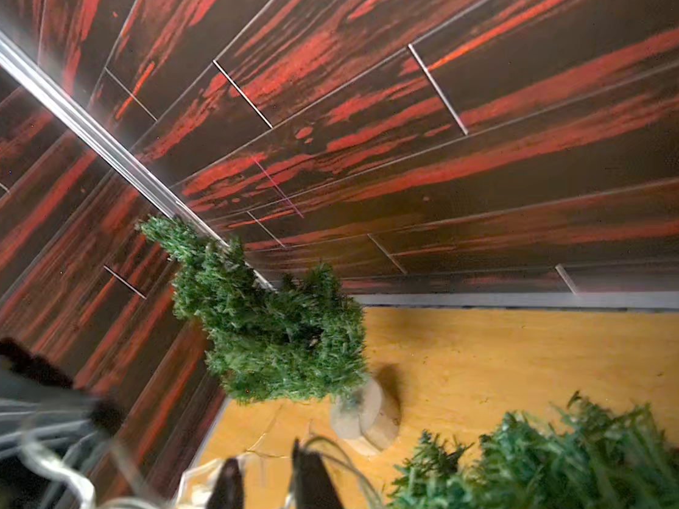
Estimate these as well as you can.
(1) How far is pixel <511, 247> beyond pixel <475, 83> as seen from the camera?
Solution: 172 millimeters.
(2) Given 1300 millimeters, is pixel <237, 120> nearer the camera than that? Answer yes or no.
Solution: Yes.
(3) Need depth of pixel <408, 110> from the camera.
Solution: 463 millimeters.
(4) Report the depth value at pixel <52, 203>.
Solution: 755 millimeters.
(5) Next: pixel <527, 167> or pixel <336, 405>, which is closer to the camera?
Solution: Pixel <527, 167>.
